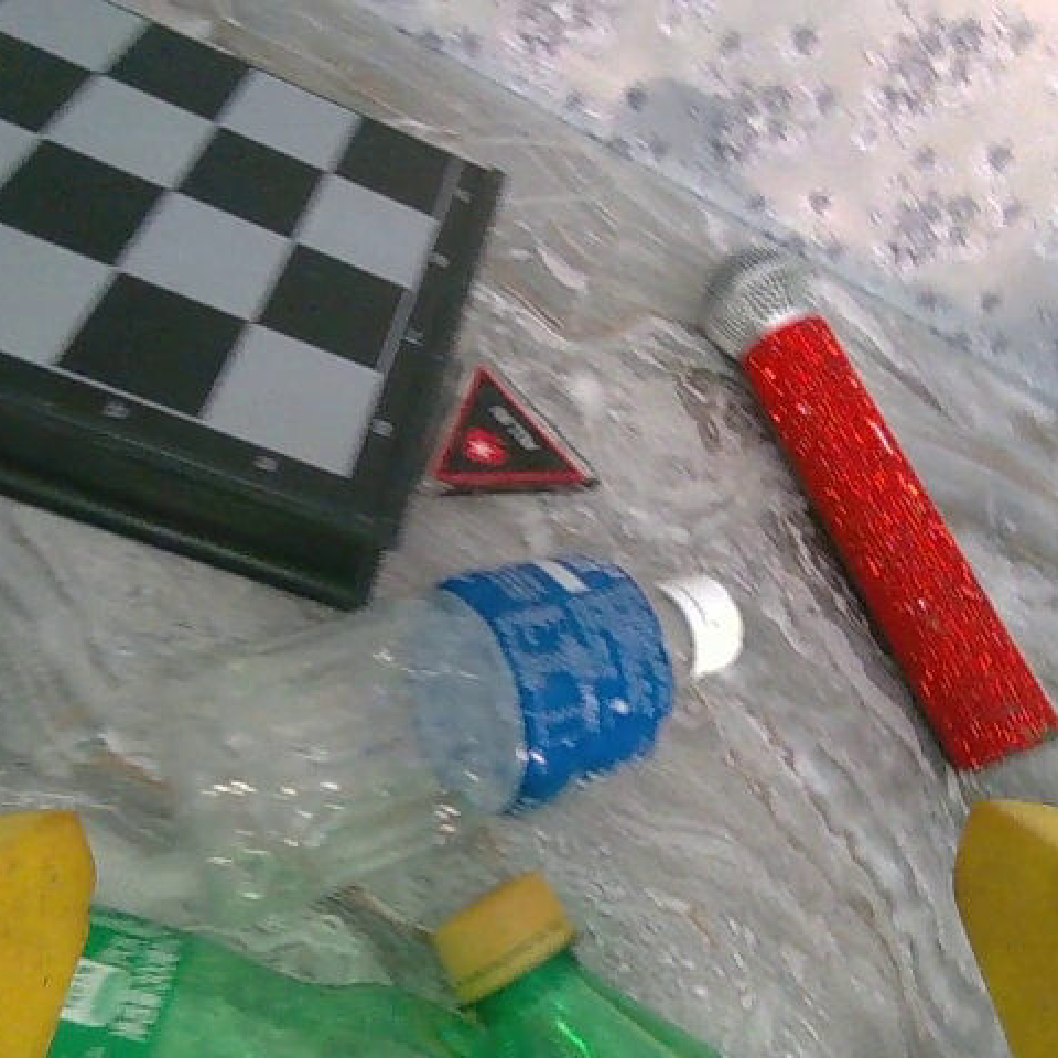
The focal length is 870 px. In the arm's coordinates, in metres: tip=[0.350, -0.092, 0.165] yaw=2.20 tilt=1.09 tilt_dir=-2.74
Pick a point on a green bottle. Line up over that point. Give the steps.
Green bottle: at (155, 990)
Where the gripper would land: (308, 976)
Gap right in the image ≈ -0.030 m
Gap up in the image ≈ -0.005 m
Image right, in the arm's axes = (cos(yaw), sin(yaw)) = (cos(2.20), sin(2.20)) = (-0.589, 0.808)
Image up, in the arm's axes = (-sin(yaw), cos(yaw)) = (-0.808, -0.589)
Move = gap right * image right + gap up * image up = -0.030 * (-0.589, 0.808) + (-0.005) * (-0.808, -0.589) = (0.022, -0.021) m
Goal = tip + move = (0.350, -0.092) + (0.022, -0.021) = (0.372, -0.113) m
Length of the move = sqrt(0.022^2 + (-0.021)^2) = 0.030 m
Already lined up (within 0.02 m)? 0.030 >= 0.02, so no
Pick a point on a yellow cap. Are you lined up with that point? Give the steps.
Yellow cap: at (512, 931)
Where the gripper would land: (308, 976)
Gap right in the image ≈ 0.043 m
Gap up in the image ≈ 0.011 m
Image right, in the arm's axes = (cos(yaw), sin(yaw)) = (cos(2.20), sin(2.20)) = (-0.589, 0.808)
Image up, in the arm's axes = (-sin(yaw), cos(yaw)) = (-0.808, -0.589)
Move = gap right * image right + gap up * image up = 0.043 * (-0.589, 0.808) + 0.011 * (-0.808, -0.589) = (-0.034, 0.028) m
Goal = tip + move = (0.350, -0.092) + (-0.034, 0.028) = (0.316, -0.064) m
Length of the move = sqrt((-0.034)^2 + 0.028^2) = 0.044 m
Lined up (within 0.02 m)? 0.044 >= 0.02, so no
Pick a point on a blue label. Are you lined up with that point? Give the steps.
Blue label: at (576, 629)
Where the gripper would land: (308, 976)
Gap right in the image ≈ 0.050 m
Gap up in the image ≈ 0.077 m
Image right, in the arm's axes = (cos(yaw), sin(yaw)) = (cos(2.20), sin(2.20)) = (-0.589, 0.808)
Image up, in the arm's axes = (-sin(yaw), cos(yaw)) = (-0.808, -0.589)
Move = gap right * image right + gap up * image up = 0.050 * (-0.589, 0.808) + 0.077 * (-0.808, -0.589) = (-0.092, -0.005) m
Goal = tip + move = (0.350, -0.092) + (-0.092, -0.005) = (0.258, -0.097) m
Length of the move = sqrt((-0.092)^2 + (-0.005)^2) = 0.092 m
Lined up (within 0.02 m)? 0.092 >= 0.02, so no
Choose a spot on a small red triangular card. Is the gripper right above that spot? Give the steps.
Small red triangular card: at (499, 450)
Where the gripper would land: (308, 976)
Gap right in the image ≈ 0.049 m
Gap up in the image ≈ 0.173 m
Image right, in the arm's axes = (cos(yaw), sin(yaw)) = (cos(2.20), sin(2.20)) = (-0.589, 0.808)
Image up, in the arm's axes = (-sin(yaw), cos(yaw)) = (-0.808, -0.589)
Move = gap right * image right + gap up * image up = 0.049 * (-0.589, 0.808) + 0.173 * (-0.808, -0.589) = (-0.169, -0.062) m
Goal = tip + move = (0.350, -0.092) + (-0.169, -0.062) = (0.181, -0.154) m
Length of the move = sqrt((-0.169)^2 + (-0.062)^2) = 0.180 m
Lined up (within 0.02 m)? 0.180 >= 0.02, so no
